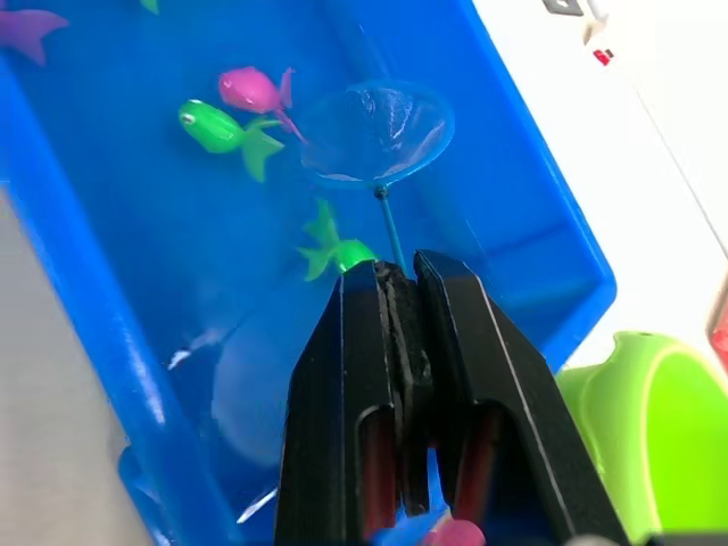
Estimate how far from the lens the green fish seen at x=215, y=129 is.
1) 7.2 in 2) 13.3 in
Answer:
1) 7.2 in
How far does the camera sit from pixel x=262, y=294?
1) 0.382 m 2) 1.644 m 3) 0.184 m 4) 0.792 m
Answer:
3) 0.184 m
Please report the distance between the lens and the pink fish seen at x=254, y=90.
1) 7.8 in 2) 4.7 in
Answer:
1) 7.8 in
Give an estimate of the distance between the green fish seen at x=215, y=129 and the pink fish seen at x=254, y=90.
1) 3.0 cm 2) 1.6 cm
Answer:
1) 3.0 cm
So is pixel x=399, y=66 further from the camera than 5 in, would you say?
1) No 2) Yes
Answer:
2) Yes
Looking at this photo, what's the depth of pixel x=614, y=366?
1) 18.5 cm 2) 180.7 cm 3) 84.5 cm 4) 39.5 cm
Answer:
1) 18.5 cm
